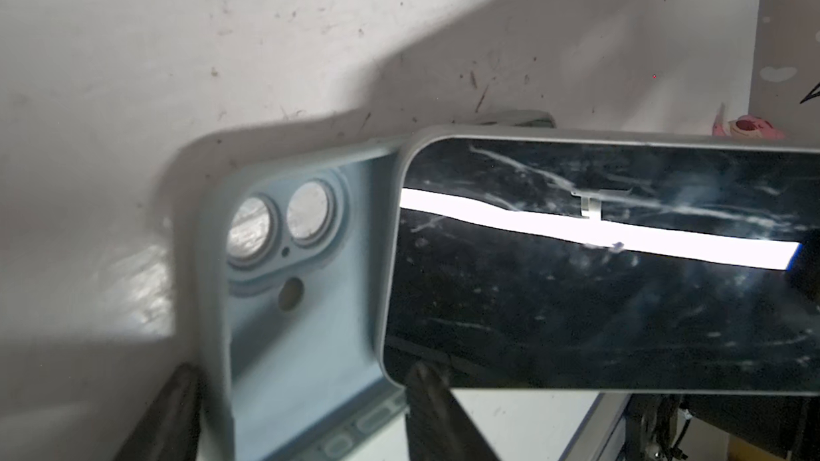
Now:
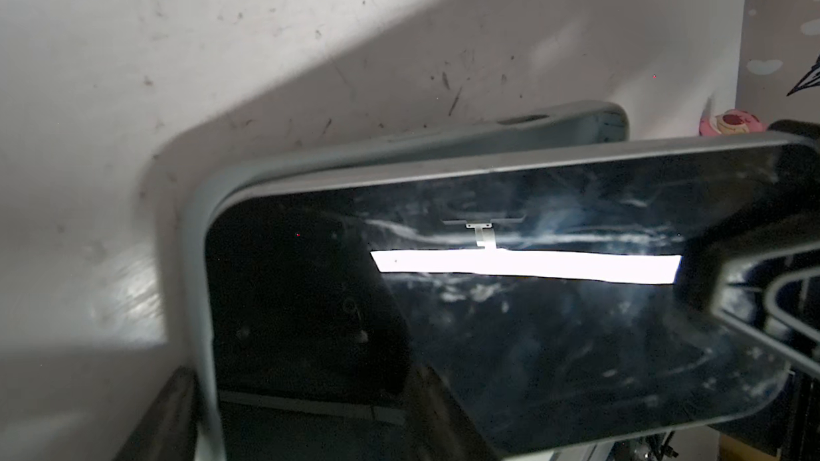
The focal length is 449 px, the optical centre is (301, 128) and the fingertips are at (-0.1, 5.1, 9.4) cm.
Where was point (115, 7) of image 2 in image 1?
[189, 4]
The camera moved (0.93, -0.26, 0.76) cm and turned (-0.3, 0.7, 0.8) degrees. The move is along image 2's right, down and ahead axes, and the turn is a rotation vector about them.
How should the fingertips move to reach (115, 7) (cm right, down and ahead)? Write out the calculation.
Same point in image 1: (189, 4)
Lens distortion: small
Without the rotation = (189, 4) rotated by (0.3, -0.7, -0.8) degrees = (181, 3)
Parallax in x = 181 - 115 = 66 px
Pixels from centre = 181 - 301 = -120 px
Depth = (focal length · move right - pixels from centre · move ahead) / parallax = (449 · 0.93 - (-120) · 0.76) / 66 = (417.57 - (-91.2)) / 66 = 508.77 / 66 = 7.7 cm
Right of the camera ≈ -3.2 cm
Down from the camera ≈ -1.9 cm
From the fingertips = (right, down, depth) - fingertips = (-3.2, -1.9, 7.7) - (-0.1, 5.1, 9.4) = (-3.1, -7.0, -1.7) cm
Would closing now pinch that exact spot? no
